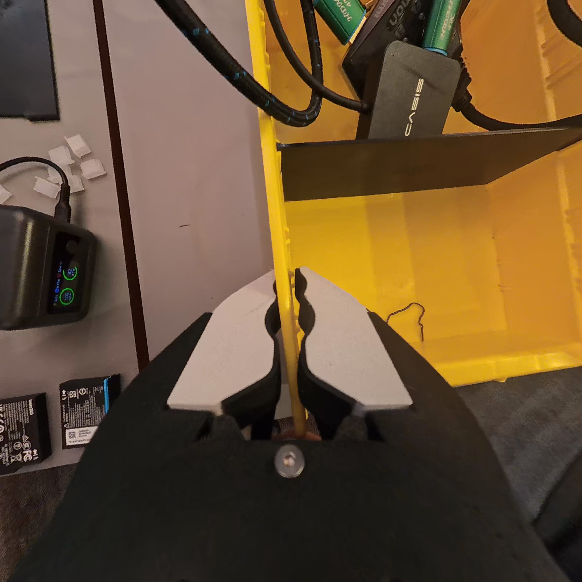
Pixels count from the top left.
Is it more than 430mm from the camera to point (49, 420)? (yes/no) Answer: No.
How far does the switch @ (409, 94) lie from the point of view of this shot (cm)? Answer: 14.6cm.
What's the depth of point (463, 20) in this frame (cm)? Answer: 20.2cm.
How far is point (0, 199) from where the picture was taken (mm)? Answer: 196mm.
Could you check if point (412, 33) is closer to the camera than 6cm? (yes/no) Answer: No.
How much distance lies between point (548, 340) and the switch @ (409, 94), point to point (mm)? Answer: 200mm.
